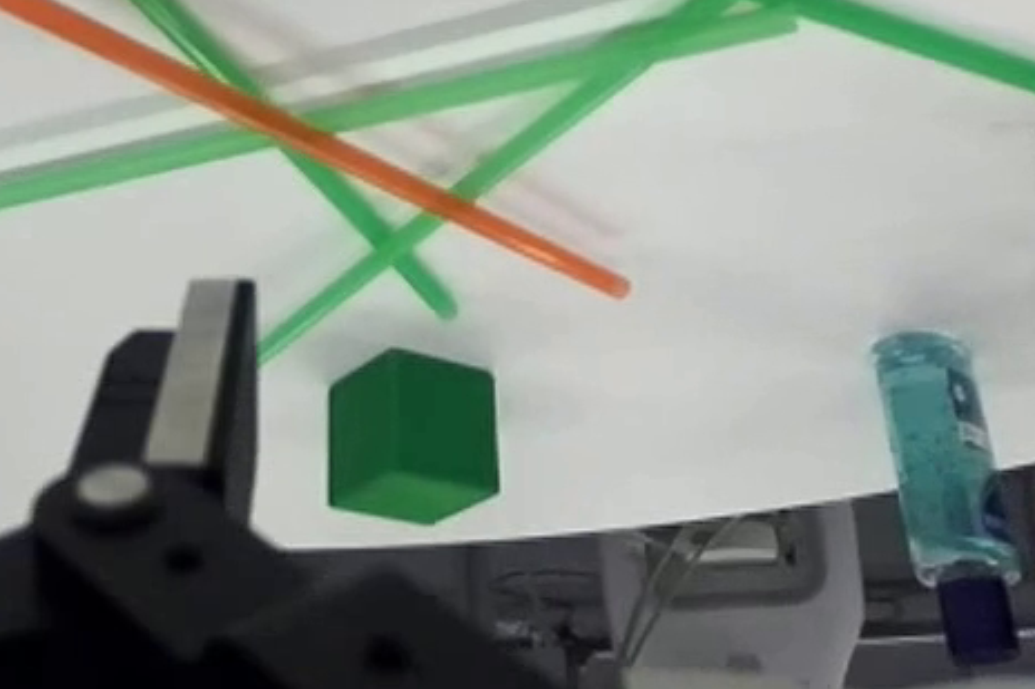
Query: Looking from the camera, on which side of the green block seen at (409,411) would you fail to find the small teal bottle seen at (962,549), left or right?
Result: Left.
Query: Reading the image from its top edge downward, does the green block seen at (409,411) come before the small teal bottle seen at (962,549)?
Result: Yes.
